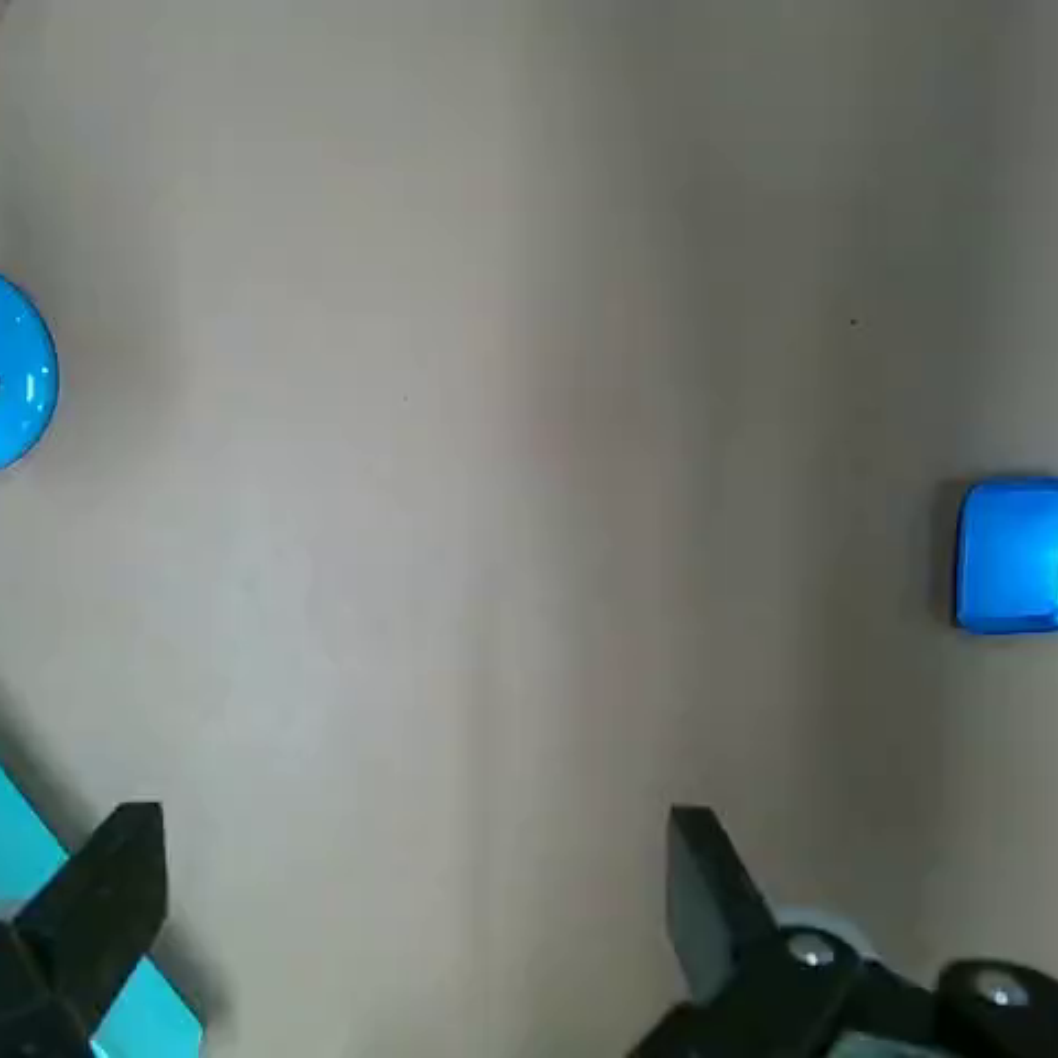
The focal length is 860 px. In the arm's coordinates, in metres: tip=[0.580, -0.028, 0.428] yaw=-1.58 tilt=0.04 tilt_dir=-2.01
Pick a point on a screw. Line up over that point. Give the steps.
Screw: at (995, 986)
Spot straight below the gripper: (440, 524)
Offset right in the image ≈ 0.063 m
Offset up in the image ≈ 0.014 m, after correcting for the viewing angle (in raw pixels, the point is below the landing spot)
Image right, in the arm's axes = (cos(yaw), sin(yaw)) = (cos(-1.58), sin(-1.58)) = (-0.009, -1.000)
Image up, in the arm's axes = (-sin(yaw), cos(yaw)) = (1.000, -0.009)
Move = offset right × image right + offset up × image up = 0.063 × (-0.009, -1.000) + 0.014 × (1.000, -0.009) = (0.013, -0.063) m
Target = tip + move = (0.580, -0.028) + (0.013, -0.063) = (0.593, -0.091) m
Length of the move = √(0.013² + (-0.063)²) = 0.064 m
Already lined up (within 0.02 m)? 0.064 ≥ 0.02, so no
